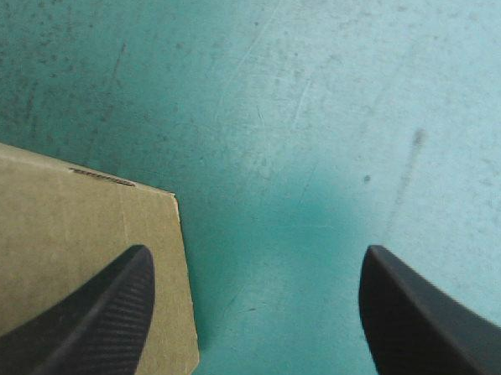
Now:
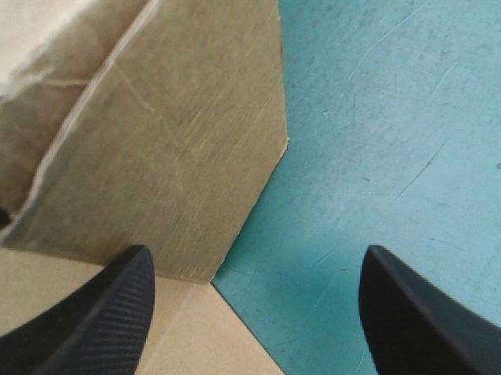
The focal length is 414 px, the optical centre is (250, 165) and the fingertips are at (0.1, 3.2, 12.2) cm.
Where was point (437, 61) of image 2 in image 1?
[293, 83]
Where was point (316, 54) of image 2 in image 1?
[178, 100]
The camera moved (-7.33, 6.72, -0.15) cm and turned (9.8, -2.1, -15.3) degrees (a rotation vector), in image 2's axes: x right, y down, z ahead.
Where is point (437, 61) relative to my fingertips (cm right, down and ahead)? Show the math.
In image 1: (293, 83)
Lens distortion: small
Corrected for the turn = (293, 83) rotated by (-9.8, 2.1, 15.3) degrees = (318, 170)
Disparity in x = 318 - 437 = -119 px
Pixels from centre = 318 - 250 = 68 px
Depth = (focal length * move right - pixels from centre * move ahead) / disparity = (414 * (-7.33) - 68 * (-0.15)) / (-119) = (-3034.62 - (-10.2)) / (-119) = -3024.42 / (-119) = 25.4 cm
Right of the camera = (x - centre x) * depth / focal length = (437 - 250) * 25.4 / 414 = 11.5 cm
Down from the camera = (y - centre y) * depth / focal length = (61 - 165) * 25.4 / 414 = -6.4 cm
From the fingertips = (right, down, depth) - fingertips = (11.5, -6.4, 25.4) - (0.1, 3.2, 12.2) = (11.4, -9.6, 13.2) cm
Between the fingers? no
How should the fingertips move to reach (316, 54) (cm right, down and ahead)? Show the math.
In image 1: (178, 100)
Lens distortion: small
Corrected for the turn = (178, 100) rotated by (-9.8, 2.1, 15.3) degrees = (204, 156)
Disparity in x = 204 - 316 = -112 px
Pixels from centre = 204 - 250 = -46 px
Depth = (focal length * move right - pixels from centre * move ahead) / disparity = (414 * (-7.33) - (-46) * (-0.15)) / (-112) = (-3034.62 - 6.9) / (-112) = -3041.52 / (-112) = 27.2 cm
Right of the camera = (x - centre x) * depth / focal length = (316 - 250) * 27.2 / 414 = 4.3 cm
Down from the camera = (y - centre y) * depth / focal length = (54 - 165) * 27.2 / 414 = -7.3 cm
From the fingertips = (right, down, depth) - fingertips = (4.3, -7.3, 27.2) - (0.1, 3.2, 12.2) = (4.2, -10.5, 15.0) cm
Between the fingers? no
